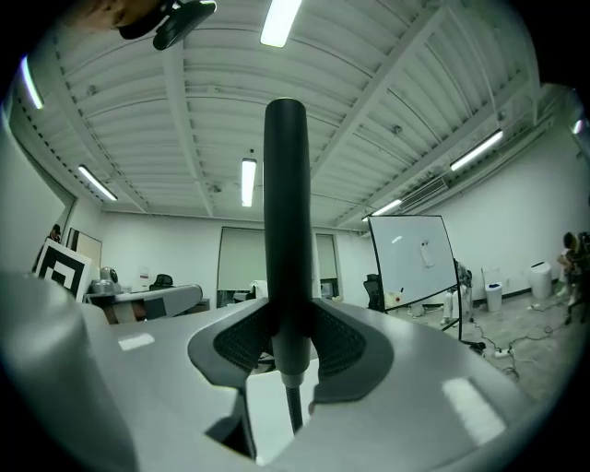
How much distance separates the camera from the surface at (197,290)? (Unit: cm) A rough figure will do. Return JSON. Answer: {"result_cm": 15}
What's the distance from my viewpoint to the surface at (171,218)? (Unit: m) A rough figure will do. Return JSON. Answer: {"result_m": 2.83}
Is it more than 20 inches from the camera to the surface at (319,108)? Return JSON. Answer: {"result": true}
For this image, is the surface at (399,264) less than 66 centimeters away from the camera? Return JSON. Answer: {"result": false}
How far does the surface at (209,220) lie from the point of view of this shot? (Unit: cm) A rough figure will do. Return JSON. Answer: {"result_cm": 318}
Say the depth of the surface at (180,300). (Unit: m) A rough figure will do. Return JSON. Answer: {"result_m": 0.12}
